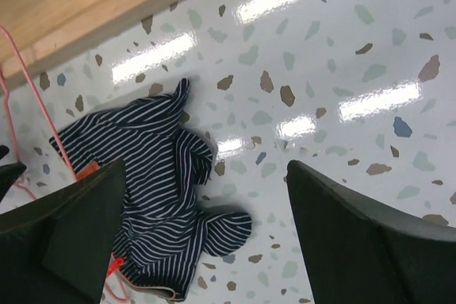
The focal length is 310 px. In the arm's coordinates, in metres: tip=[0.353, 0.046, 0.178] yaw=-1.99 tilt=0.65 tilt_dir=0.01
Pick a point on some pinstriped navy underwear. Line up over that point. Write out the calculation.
Pinstriped navy underwear: at (164, 232)
Going straight down, the gripper lands at: (260, 100)
Offset right in the image ≈ -0.093 m
Offset up in the image ≈ -0.145 m
Image right, in the arm's axes = (cos(yaw), sin(yaw)) = (cos(-1.99), sin(-1.99)) = (-0.407, -0.913)
Image up, in the arm's axes = (-sin(yaw), cos(yaw)) = (0.913, -0.407)
Move = offset right · image right + offset up · image up = -0.093 · (-0.407, -0.913) + (-0.145) · (0.913, -0.407) = (-0.095, 0.144) m
Target = tip + move = (0.353, 0.046) + (-0.095, 0.144) = (0.258, 0.190) m
Length of the move = √((-0.095)² + 0.144²) = 0.173 m
Lined up before the move (within 0.02 m)? 0.173 ≥ 0.02, so no
